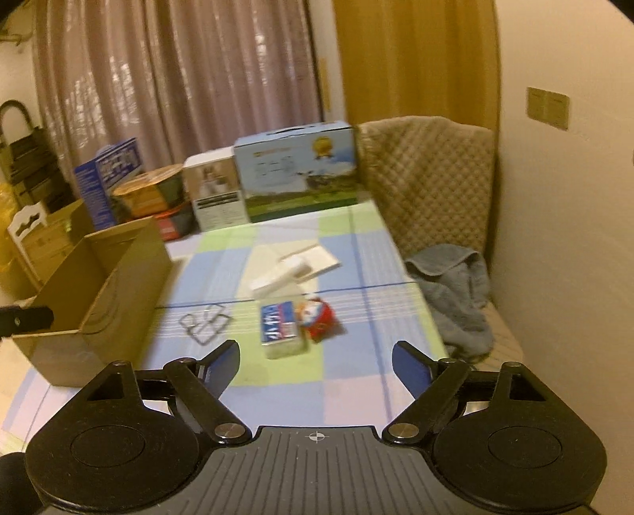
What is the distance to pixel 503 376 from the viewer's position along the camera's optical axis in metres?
0.072

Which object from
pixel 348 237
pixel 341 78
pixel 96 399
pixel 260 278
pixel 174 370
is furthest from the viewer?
pixel 341 78

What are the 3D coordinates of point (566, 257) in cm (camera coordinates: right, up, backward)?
(64.3, 4.1, -56.0)

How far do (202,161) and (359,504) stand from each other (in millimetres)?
721

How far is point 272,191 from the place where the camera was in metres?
0.685

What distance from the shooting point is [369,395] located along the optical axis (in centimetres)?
33.4

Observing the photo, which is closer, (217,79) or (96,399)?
(96,399)

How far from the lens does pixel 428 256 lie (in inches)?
33.64

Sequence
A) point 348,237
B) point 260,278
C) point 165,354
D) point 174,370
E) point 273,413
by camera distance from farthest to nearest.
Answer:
point 348,237 → point 260,278 → point 165,354 → point 273,413 → point 174,370

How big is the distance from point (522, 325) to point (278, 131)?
93.1 centimetres

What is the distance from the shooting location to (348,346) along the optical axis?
402mm

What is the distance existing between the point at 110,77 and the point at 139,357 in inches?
68.72

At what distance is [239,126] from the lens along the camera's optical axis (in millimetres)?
1438

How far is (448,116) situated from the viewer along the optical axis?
0.723m

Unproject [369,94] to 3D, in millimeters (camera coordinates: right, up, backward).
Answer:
(147, 487, -691)

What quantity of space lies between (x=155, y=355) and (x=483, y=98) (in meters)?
1.053

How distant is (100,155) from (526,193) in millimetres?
1177

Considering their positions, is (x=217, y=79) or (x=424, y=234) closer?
(x=424, y=234)

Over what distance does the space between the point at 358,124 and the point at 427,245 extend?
0.419 metres

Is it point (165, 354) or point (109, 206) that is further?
point (109, 206)

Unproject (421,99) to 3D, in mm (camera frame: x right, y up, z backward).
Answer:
(298, 492, -695)

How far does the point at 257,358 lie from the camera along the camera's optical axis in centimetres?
40.2

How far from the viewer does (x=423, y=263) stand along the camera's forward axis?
84.8cm
